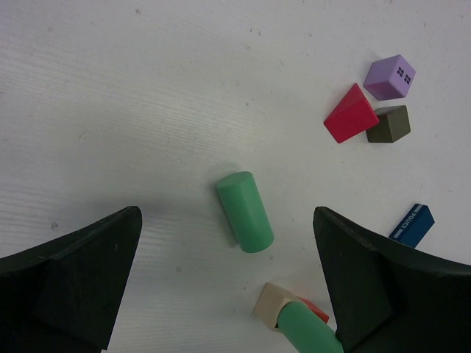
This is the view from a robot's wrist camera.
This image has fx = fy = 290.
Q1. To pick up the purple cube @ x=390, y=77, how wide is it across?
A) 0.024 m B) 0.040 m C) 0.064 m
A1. B) 0.040 m

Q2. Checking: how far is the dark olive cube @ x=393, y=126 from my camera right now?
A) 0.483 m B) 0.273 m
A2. B) 0.273 m

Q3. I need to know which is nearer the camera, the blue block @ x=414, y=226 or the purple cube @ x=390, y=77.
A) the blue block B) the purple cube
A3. B) the purple cube

